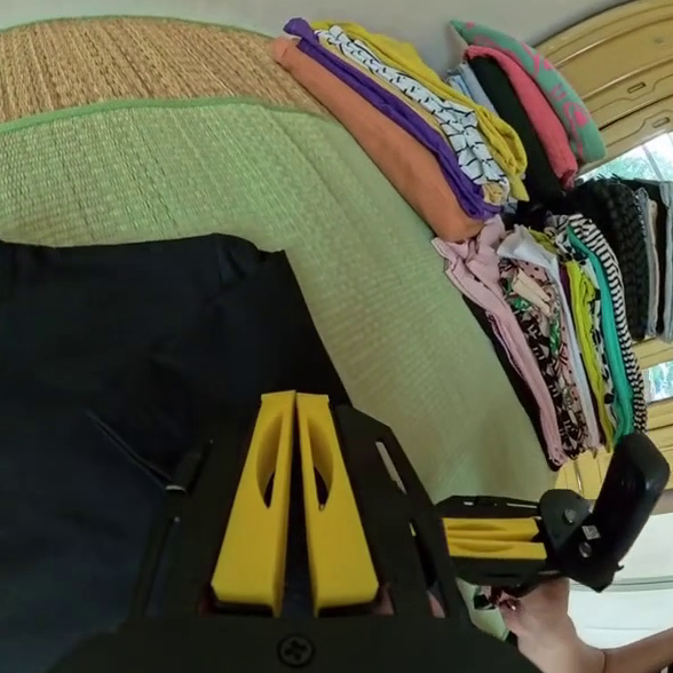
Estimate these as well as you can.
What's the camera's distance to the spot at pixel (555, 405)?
From the lens, the spot at pixel (555, 405) is about 66.8 centimeters away.
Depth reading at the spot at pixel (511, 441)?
The z-distance from the camera to the spot at pixel (511, 441) is 58.8 centimeters.
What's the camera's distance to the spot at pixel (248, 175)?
The range from the camera to the spot at pixel (248, 175) is 38.5 centimeters.
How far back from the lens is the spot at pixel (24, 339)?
The image puts the spot at pixel (24, 339) at a depth of 16.5 centimeters.
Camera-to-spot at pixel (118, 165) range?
The spot at pixel (118, 165) lies at roughly 27.5 centimeters from the camera.
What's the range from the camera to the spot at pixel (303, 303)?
From the lens, the spot at pixel (303, 303) is about 34.1 centimeters away.
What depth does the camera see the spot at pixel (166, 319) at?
The image puts the spot at pixel (166, 319) at a depth of 24.7 centimeters.
